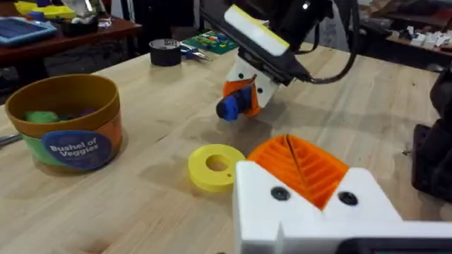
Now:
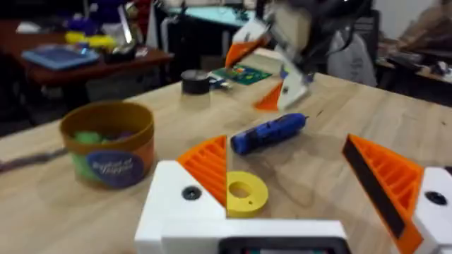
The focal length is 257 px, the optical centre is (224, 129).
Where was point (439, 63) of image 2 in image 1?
[408, 27]
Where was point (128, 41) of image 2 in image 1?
[89, 11]
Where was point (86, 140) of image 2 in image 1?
[39, 121]
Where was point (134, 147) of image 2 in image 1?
[98, 125]
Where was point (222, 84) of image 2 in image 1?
[194, 53]
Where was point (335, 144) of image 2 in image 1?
[311, 110]
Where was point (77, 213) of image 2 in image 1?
[39, 201]
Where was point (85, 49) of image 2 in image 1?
[39, 21]
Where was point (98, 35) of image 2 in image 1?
[53, 4]
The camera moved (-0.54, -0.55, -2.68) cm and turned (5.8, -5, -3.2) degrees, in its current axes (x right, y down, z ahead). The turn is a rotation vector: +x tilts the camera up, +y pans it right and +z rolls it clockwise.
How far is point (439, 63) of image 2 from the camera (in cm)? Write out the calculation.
Match in image 1: (408, 27)
Lens distortion: small
With the camera's turn undone = (408, 27) rotated by (-5.8, 5, 3.2) degrees = (442, 61)
Disparity in x = 442 - 439 = 3 px, too small to triangulate
Depth ~ 165.3 cm
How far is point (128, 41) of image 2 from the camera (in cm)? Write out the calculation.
Match in image 1: (89, 11)
Lens distortion: small
With the camera's turn undone = (89, 11) rotated by (-5.8, 5, 3.2) degrees = (127, 39)
Disparity in y = 39 - 41 = -2 px, too small to triangulate
Depth ~ 160.4 cm
